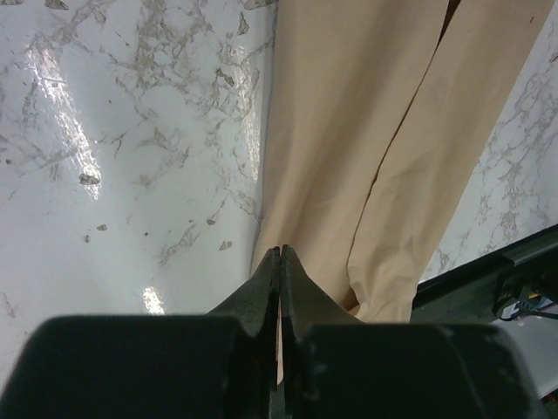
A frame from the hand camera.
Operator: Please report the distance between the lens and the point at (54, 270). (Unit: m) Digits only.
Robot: 0.219
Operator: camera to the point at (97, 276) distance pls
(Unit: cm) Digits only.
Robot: 23.3
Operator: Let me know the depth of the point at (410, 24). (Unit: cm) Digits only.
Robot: 22.2
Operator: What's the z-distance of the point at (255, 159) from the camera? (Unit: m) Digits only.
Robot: 0.239
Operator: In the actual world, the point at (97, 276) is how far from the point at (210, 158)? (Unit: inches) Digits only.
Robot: 4.4
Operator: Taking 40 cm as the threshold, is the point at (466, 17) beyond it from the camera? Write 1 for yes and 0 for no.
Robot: 0
